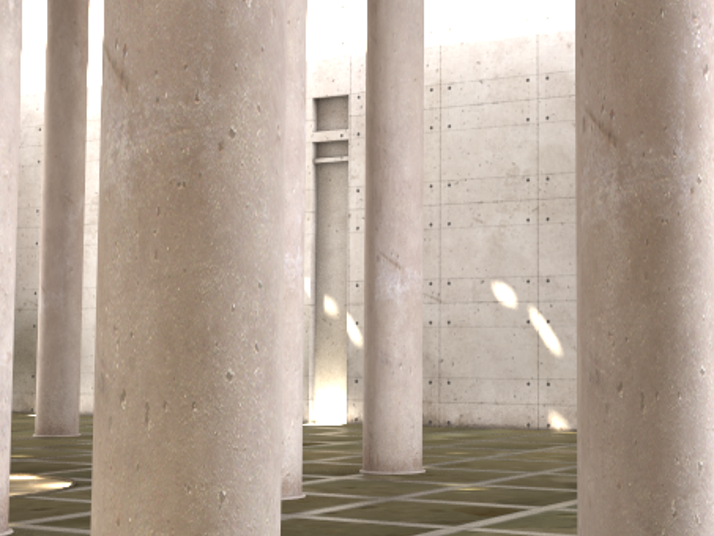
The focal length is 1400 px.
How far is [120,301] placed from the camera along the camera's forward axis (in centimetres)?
585

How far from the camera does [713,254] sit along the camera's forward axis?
24.0ft

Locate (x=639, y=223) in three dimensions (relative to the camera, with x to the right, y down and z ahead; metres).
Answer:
(1.47, -0.23, 7.21)

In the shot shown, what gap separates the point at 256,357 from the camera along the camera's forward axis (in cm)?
589

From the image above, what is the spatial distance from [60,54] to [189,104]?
22141 mm

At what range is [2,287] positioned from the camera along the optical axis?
12626mm

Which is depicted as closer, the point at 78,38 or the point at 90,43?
the point at 78,38

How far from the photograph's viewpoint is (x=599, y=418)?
7.30 m

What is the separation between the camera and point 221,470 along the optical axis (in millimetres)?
5768

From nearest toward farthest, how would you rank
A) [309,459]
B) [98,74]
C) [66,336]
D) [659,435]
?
[659,435] → [309,459] → [66,336] → [98,74]

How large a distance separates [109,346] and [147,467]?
53 centimetres

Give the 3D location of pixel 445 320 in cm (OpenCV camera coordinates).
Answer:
(189, 113, 2981)

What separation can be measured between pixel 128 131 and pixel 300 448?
10097 mm

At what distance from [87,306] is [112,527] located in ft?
98.8

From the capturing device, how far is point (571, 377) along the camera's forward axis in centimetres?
2814

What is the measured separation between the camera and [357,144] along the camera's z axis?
31.3 meters

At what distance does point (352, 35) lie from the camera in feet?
103

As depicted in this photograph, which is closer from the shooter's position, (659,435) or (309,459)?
(659,435)

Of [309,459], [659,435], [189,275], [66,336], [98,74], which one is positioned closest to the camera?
[189,275]

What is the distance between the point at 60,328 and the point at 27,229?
34.5 ft

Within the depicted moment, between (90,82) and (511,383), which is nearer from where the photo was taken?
(511,383)

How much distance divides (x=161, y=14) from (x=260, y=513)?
2110 mm

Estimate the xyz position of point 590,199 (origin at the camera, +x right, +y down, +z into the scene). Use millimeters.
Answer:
(1250, -367, 7421)
